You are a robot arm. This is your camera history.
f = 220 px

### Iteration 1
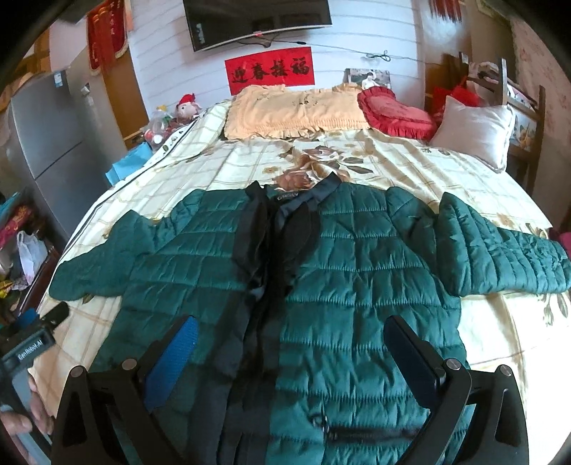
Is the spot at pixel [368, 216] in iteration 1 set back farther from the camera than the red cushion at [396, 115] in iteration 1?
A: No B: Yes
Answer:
A

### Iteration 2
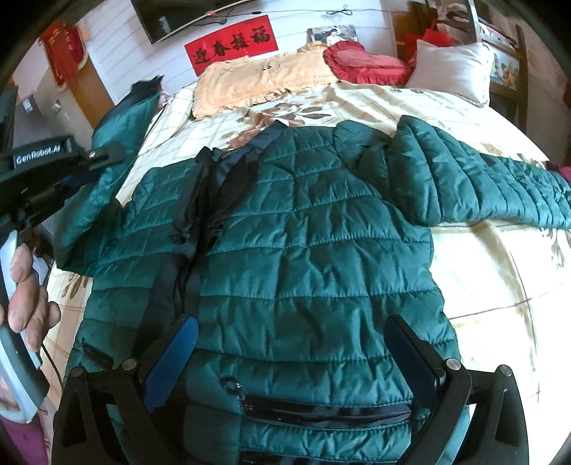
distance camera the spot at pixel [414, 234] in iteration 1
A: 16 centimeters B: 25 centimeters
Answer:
B
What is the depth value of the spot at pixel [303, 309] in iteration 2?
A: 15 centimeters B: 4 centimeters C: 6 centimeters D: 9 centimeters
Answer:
A
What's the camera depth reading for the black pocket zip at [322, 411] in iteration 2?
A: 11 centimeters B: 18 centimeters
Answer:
A
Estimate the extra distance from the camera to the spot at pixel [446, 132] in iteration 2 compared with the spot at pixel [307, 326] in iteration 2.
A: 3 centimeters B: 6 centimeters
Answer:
B
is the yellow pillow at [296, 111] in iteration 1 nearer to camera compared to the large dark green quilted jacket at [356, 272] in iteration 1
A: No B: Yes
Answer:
A
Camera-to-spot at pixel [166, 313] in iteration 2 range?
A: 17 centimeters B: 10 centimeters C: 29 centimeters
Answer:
A
